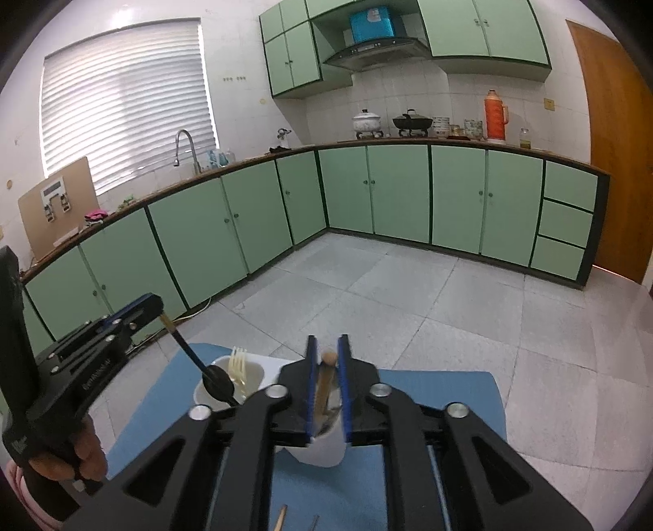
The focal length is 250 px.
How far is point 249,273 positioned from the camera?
163.4cm

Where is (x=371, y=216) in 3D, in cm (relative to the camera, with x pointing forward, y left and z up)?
(184.3, -33.8, 47.0)

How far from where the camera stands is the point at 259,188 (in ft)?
5.034

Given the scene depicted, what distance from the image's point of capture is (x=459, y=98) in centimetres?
133.0

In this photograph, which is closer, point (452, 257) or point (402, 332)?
point (402, 332)

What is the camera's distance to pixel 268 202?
63.77 inches

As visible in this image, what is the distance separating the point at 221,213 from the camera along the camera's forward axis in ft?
4.477

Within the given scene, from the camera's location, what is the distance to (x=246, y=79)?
1631 mm

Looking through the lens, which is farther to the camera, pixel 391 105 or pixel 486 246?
pixel 391 105

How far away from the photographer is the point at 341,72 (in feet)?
5.357

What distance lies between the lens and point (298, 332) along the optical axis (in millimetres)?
1173

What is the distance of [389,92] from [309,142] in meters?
1.052

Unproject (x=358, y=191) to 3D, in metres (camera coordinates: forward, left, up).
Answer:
(1.796, -0.240, 0.653)

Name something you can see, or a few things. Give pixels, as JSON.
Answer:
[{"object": "slatted blind", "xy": [122, 94]}, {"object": "wooden stick", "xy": [281, 518]}]

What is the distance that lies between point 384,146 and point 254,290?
1.273m

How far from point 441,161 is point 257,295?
139.9 cm

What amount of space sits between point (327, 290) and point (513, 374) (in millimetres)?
1068

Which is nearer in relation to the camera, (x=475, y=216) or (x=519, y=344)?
(x=519, y=344)
